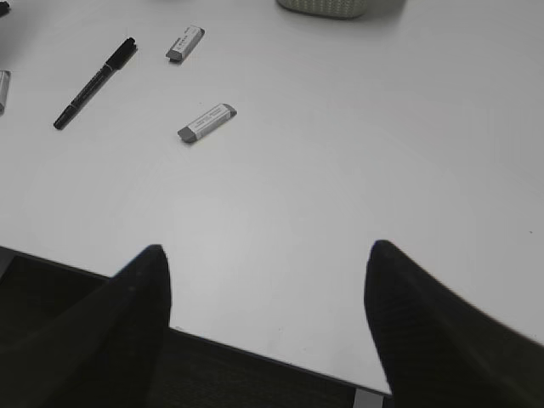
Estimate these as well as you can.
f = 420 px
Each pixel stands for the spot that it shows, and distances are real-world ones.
- how far away is pixel (85, 80) from pixel (446, 319)
Reply in plain English.
- That's roughly 0.472 meters.
- What is the distance between the camera and pixel (35, 250)? Reply in plain English.
- Around 0.357 meters.
- What distance is pixel (293, 90) from the camera at? Reply in plain English.
- Its depth is about 0.449 meters.
- distance from pixel (35, 250) to pixel (437, 341)? Reply in plain English.
- Around 0.365 meters, point to point.
- Can you tell me whether pixel (85, 80) or pixel (446, 319) is closer to the camera? Reply in plain English.
- Pixel (446, 319), by the look of it.
- What distance is pixel (455, 57) from the camera at? Reply in plain English.
- About 0.471 meters.
- Depth of pixel (260, 46) from the viewer? Reply in plain English.
- Its depth is about 0.486 meters.
- How much distance separates the camera from pixel (437, 341)? Reply in plain English.
- The camera is 0.077 meters from pixel (437, 341).
